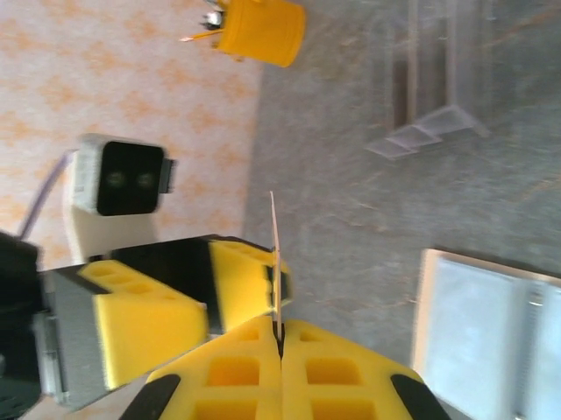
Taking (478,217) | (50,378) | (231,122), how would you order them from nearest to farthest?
(50,378) < (478,217) < (231,122)

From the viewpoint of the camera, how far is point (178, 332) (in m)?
0.13

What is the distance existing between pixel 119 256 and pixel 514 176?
242 millimetres

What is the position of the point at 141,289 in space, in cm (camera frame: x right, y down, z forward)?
(-5.8, 3.3, 13.9)

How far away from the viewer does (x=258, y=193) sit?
2.055 feet

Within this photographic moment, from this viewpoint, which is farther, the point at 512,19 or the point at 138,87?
the point at 138,87

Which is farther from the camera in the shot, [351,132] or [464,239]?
[351,132]

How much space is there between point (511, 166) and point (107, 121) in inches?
24.24

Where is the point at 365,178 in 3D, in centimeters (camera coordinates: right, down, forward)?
(8.3, -2.9, 34.8)

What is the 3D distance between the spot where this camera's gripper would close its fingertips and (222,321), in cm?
12.8

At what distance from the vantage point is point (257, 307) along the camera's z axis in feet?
0.64

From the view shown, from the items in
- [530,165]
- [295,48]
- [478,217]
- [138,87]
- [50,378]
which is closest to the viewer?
[50,378]

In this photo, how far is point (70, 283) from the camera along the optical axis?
0.439 ft

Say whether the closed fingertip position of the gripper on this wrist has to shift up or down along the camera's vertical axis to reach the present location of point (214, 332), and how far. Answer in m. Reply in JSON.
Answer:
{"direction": "down", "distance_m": 0.044}

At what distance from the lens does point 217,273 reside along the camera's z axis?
21.1cm

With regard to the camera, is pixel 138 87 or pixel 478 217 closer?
pixel 478 217

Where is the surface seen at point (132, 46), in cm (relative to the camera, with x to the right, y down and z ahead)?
(-26.7, -28.4, 60.1)

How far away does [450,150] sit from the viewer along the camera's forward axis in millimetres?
259

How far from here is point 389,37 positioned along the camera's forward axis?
12.97 inches

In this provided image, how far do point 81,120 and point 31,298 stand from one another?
0.48m

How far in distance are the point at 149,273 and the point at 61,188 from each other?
505 millimetres

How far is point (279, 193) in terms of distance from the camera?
1.768ft

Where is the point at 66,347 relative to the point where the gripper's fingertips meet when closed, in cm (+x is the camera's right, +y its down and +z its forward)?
(-9.0, 2.3, 4.6)

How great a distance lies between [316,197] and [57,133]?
18.39 inches

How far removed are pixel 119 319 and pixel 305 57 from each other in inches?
17.85

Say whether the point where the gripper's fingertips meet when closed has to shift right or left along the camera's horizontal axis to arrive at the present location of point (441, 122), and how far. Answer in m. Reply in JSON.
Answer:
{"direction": "right", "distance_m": 0.097}

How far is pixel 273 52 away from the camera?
512mm
